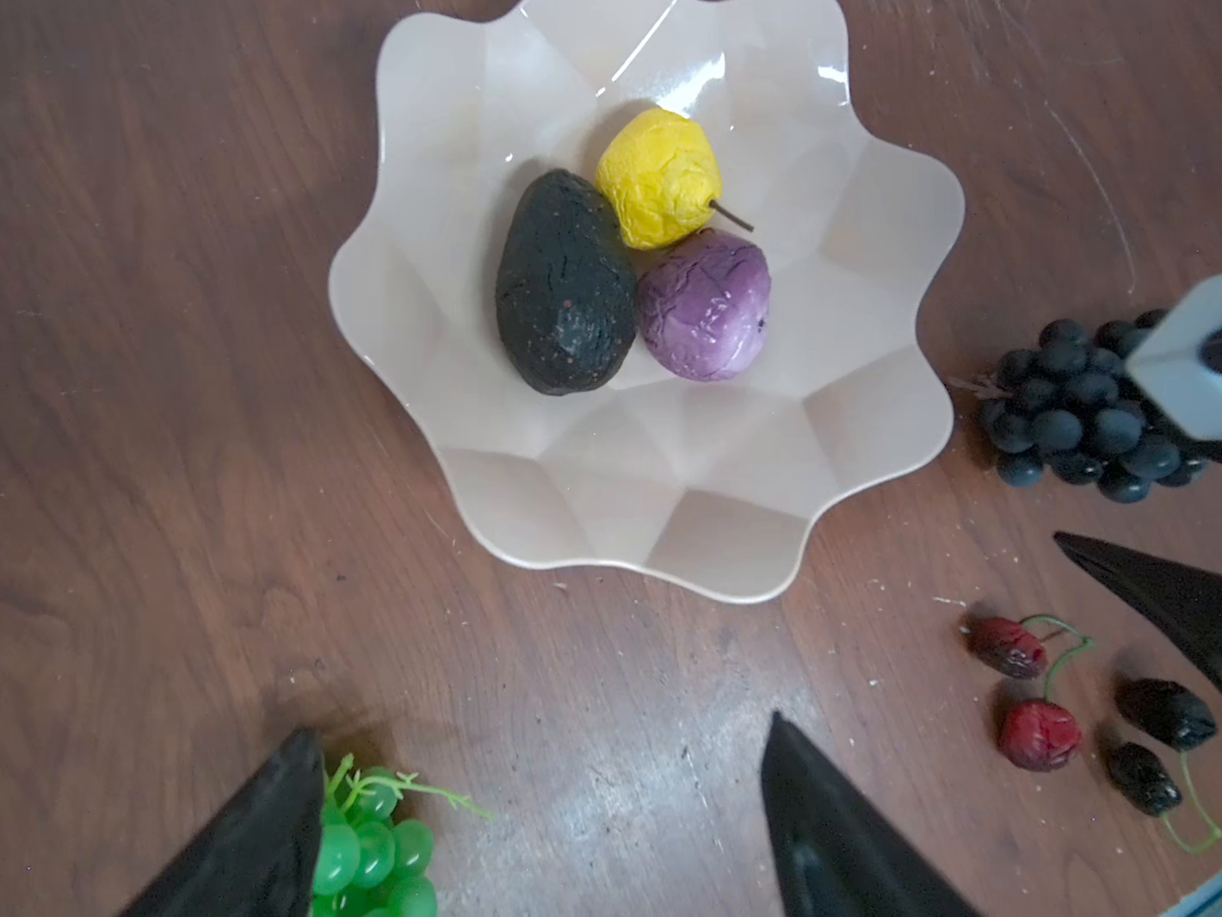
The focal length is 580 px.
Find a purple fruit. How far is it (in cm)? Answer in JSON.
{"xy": [705, 304], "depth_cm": 23.1}
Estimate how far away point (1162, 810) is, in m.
0.28
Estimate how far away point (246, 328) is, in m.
0.26
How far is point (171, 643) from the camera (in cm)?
23.9
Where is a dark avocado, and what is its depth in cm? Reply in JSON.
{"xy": [563, 282], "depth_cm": 22.0}
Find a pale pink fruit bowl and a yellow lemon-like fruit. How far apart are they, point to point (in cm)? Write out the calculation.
Pale pink fruit bowl: pixel (627, 492), depth: about 24.3 cm
Yellow lemon-like fruit: pixel (660, 177), depth: about 24.1 cm
Gap across the image: about 12.3 cm
Depth gap = 24.3 - 24.1 = 0.2 cm
Straight-line distance = sqrt(gap across the image^2 + depth gap^2) = sqrt(12.3^2 + 0.2^2) = 12.3 cm
